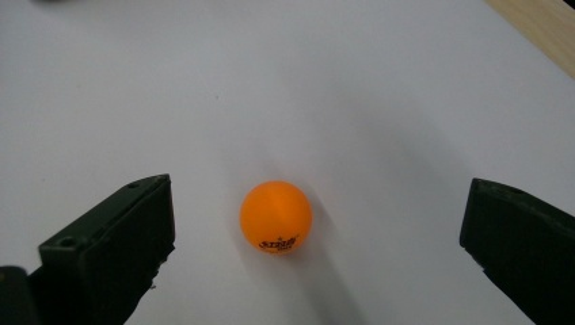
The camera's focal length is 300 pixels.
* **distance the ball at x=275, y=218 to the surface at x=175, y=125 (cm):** 10.9
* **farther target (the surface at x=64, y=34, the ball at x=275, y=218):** surface at x=64, y=34
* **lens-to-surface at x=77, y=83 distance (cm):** 22.1
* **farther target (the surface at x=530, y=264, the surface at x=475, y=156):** surface at x=475, y=156
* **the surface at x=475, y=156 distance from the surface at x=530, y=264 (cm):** 15.2
